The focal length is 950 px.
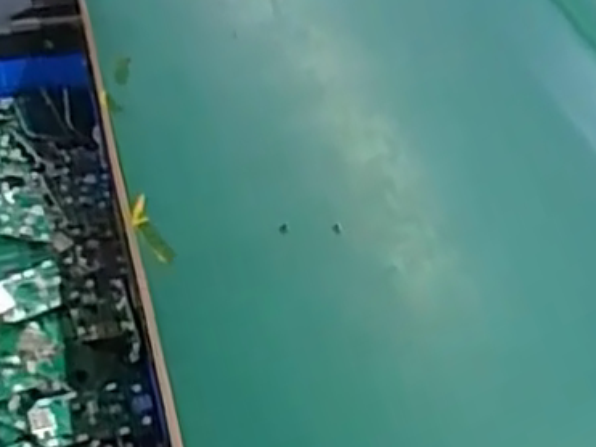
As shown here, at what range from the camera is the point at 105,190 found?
630 mm

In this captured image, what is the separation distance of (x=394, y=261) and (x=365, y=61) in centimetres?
16.0

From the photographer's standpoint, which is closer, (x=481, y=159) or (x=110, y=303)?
(x=481, y=159)

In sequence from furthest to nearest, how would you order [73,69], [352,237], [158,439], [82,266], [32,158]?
[73,69] > [32,158] > [82,266] > [158,439] > [352,237]

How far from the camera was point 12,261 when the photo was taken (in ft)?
1.86

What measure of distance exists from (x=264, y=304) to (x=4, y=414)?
0.547ft

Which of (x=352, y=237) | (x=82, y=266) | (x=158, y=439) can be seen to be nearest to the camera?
(x=352, y=237)

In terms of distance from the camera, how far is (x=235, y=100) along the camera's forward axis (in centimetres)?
52.2

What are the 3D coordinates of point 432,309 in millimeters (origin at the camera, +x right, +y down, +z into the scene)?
(63, 40, 441)

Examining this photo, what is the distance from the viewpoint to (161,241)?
0.46m

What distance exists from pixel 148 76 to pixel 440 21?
19.3 centimetres

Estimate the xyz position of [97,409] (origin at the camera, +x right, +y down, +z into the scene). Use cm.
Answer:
(-10.7, 9.9, 51.3)

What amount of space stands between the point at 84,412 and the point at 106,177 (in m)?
0.18

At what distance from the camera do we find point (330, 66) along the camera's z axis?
56.0 cm

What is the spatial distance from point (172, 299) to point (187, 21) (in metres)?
0.21

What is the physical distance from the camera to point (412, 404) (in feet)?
1.32

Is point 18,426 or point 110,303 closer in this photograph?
point 18,426

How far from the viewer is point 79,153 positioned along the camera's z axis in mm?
670

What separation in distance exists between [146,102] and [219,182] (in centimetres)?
7.6

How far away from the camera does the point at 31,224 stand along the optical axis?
0.59 metres

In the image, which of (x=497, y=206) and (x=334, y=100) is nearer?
(x=497, y=206)

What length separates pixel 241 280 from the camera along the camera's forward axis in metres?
0.45

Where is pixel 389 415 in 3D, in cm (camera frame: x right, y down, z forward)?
(3.9, 8.1, 40.1)
